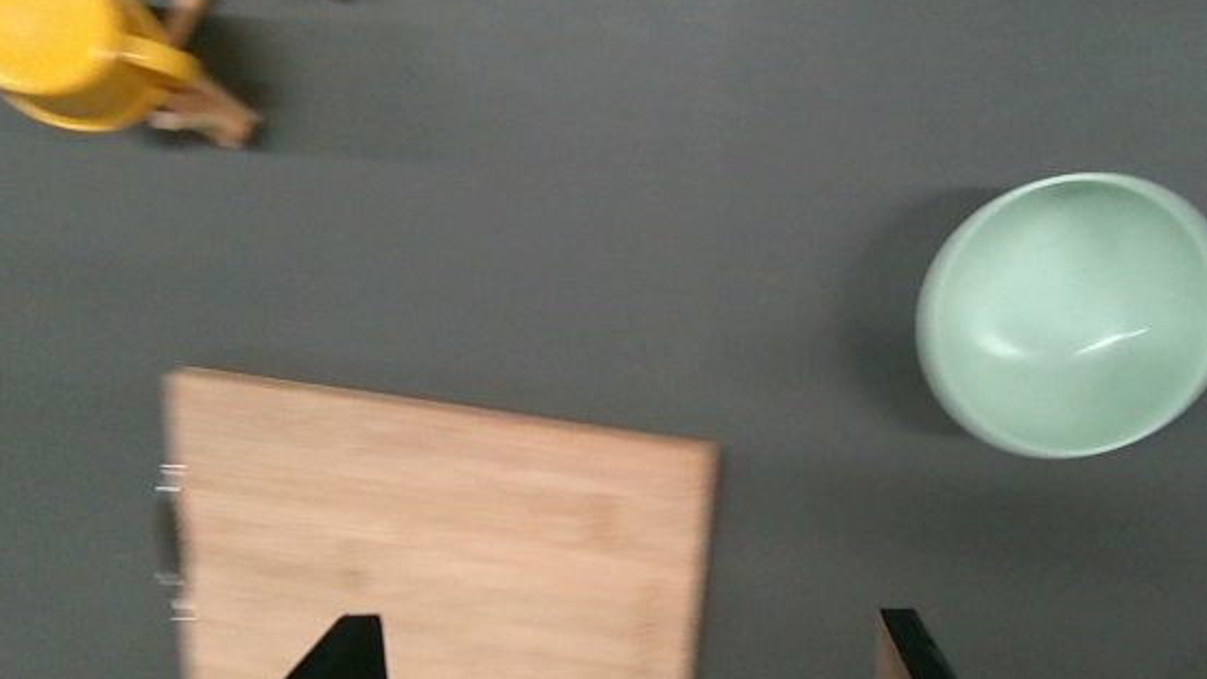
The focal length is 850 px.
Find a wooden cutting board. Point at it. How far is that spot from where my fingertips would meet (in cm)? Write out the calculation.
Where the fingertips would meet: pixel (634, 667), depth ≈ 16.4 cm
Wooden cutting board: pixel (522, 551), depth ≈ 50.6 cm
Forward = object depth - fingertip depth = 50.6 - 16.4 = 34.2 cm
Right of the fingertips ≈ -8.8 cm
Down from the fingertips ≈ 6.0 cm
Distance = √(forward² + right² + down²) = √(34.2² + (-8.8)² + 6.0²) = 35.8 cm
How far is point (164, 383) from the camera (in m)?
0.525
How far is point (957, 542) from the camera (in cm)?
48.1
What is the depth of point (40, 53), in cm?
37.2
